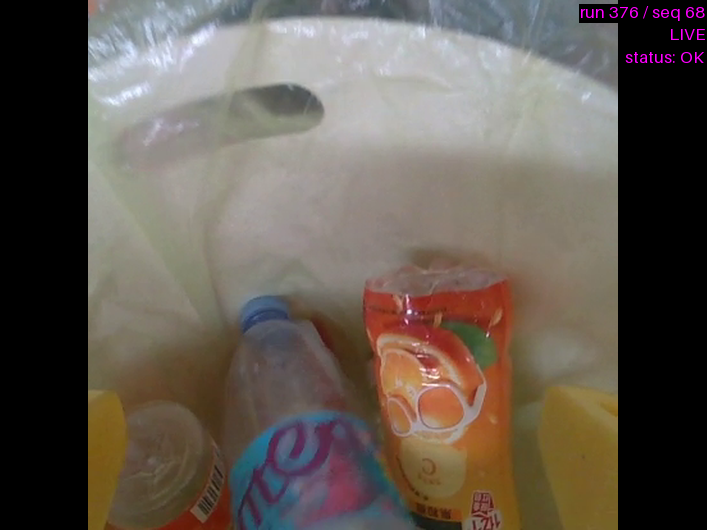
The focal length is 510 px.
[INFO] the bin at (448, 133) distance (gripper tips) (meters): 0.132
